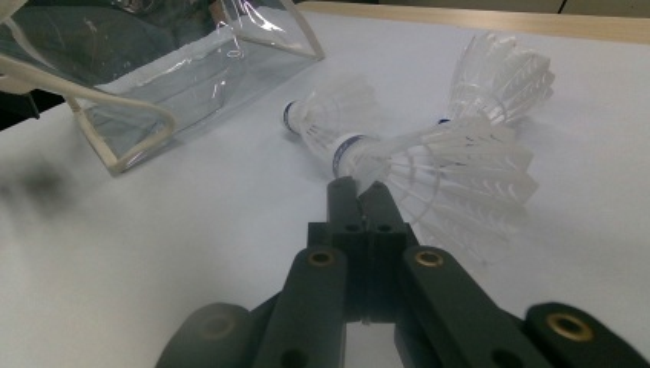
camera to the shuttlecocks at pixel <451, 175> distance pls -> 138 millimeters
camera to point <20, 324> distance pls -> 197 millimeters
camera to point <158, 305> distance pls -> 183 millimeters
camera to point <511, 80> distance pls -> 191 millimeters
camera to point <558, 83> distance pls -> 245 millimeters
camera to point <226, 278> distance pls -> 186 millimeters
